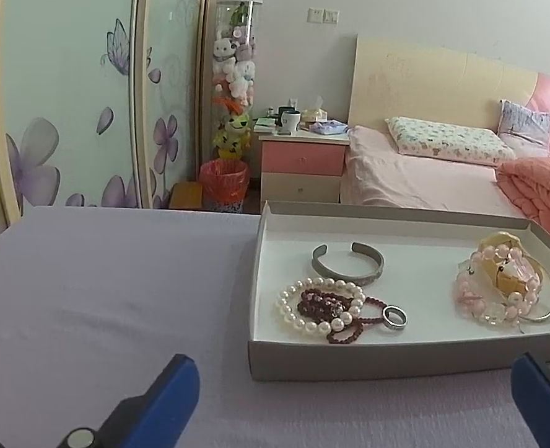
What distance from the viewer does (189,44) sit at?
73.53 inches

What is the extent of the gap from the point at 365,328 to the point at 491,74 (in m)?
2.28

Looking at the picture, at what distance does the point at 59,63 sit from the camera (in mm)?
851

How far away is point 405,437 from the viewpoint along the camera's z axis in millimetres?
186

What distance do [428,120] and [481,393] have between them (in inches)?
84.54

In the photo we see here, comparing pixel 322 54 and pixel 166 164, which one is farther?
pixel 322 54

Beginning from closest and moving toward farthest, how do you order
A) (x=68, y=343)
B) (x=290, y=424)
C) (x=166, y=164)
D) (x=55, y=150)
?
1. (x=290, y=424)
2. (x=68, y=343)
3. (x=55, y=150)
4. (x=166, y=164)

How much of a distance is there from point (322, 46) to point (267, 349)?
2.13 metres

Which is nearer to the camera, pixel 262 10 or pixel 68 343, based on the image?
pixel 68 343

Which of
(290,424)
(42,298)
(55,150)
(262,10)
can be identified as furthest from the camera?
(262,10)

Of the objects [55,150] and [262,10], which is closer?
[55,150]

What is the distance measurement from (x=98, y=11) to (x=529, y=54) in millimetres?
2377

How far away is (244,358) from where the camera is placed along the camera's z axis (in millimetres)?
249

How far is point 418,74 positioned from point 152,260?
207.4 centimetres

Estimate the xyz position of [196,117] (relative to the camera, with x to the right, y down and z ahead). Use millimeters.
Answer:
(-484, -628, 2186)

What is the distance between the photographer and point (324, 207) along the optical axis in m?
0.40

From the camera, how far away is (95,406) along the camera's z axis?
20.5 centimetres

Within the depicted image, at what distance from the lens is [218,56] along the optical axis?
190.2 centimetres

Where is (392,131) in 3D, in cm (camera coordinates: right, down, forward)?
(61.4, -50.7, 193.8)

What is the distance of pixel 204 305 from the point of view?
299 mm

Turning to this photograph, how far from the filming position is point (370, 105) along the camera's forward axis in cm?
208.1

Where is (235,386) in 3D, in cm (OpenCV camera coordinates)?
(-2.9, 10.1, 22.6)

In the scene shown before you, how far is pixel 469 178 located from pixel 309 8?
1.31 metres
